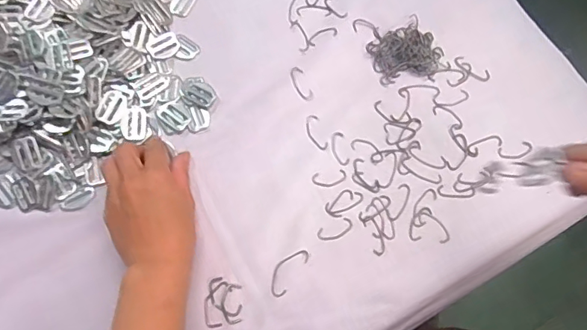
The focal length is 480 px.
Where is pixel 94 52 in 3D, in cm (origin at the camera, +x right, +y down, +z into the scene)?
(-19.9, -11.3, 48.3)

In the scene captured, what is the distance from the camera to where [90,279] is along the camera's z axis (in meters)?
0.44

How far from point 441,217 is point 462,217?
1.9cm

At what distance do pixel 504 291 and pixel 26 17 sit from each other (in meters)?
1.13

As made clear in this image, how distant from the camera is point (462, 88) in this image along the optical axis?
475mm

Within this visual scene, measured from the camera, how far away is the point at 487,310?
3.838 feet

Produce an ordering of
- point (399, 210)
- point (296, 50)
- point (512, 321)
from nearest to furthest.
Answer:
point (399, 210) < point (296, 50) < point (512, 321)

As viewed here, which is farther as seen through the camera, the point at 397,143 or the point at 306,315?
the point at 397,143

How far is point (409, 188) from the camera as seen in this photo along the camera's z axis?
1.462 feet

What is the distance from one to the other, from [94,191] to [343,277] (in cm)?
24.7

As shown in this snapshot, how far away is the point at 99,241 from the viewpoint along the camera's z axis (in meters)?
0.45

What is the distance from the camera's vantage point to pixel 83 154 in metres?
0.47

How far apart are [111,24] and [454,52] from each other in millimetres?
357

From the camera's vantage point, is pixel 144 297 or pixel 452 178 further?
pixel 452 178

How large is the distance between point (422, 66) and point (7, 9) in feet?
1.38

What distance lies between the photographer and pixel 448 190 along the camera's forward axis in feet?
1.45

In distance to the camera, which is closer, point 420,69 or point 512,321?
point 420,69

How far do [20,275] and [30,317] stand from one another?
3.8 cm

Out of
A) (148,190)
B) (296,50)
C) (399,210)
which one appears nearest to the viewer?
(148,190)

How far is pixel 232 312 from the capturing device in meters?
0.42

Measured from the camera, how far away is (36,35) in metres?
0.48

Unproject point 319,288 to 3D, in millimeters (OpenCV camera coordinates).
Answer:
(24, 107, 423)

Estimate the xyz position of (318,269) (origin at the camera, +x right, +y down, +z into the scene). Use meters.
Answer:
(0.022, 0.092, 0.428)
